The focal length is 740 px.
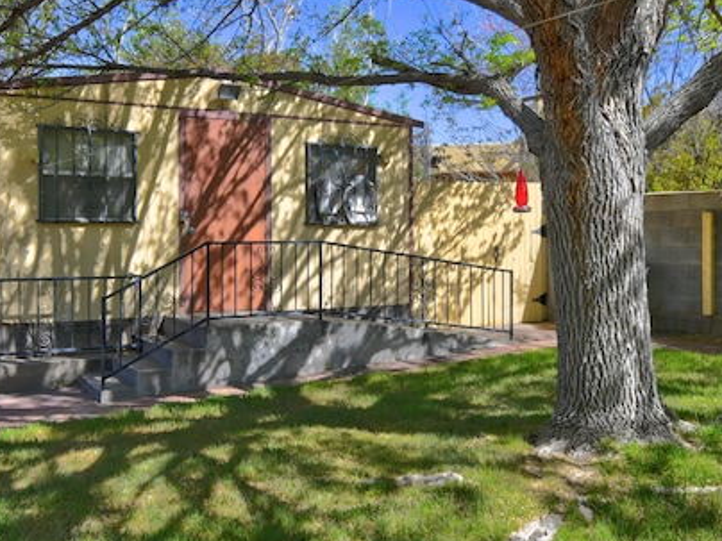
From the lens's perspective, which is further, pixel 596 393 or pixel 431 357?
pixel 431 357

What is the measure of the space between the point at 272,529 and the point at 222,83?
20.9 ft

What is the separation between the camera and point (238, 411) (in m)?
6.04

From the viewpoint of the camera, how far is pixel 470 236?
11022 mm

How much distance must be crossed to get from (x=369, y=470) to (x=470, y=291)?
6.95m

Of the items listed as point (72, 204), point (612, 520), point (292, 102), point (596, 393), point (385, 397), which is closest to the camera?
point (612, 520)

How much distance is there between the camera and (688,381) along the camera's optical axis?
6.89m

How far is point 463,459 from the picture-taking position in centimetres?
449

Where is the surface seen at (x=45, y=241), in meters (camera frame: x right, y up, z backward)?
(-3.38, 0.30, -7.63)

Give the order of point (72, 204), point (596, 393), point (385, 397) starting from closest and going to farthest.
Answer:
point (596, 393)
point (385, 397)
point (72, 204)

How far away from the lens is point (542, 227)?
11737 millimetres

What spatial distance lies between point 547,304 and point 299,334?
17.3ft

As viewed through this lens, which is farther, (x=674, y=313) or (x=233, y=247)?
(x=674, y=313)

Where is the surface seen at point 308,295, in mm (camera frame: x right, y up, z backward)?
(-677, -314, -9339)

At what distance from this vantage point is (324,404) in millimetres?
6330

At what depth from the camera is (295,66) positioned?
36.6ft

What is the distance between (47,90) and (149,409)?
145 inches

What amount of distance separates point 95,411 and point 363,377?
105 inches

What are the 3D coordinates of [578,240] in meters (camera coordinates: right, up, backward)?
(1.32, 0.19, -4.65)

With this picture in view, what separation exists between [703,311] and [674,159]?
3685 millimetres

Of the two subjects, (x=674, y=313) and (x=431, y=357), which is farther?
(x=674, y=313)

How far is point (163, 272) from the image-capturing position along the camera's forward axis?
8.31 m

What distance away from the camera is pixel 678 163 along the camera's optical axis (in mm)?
12571
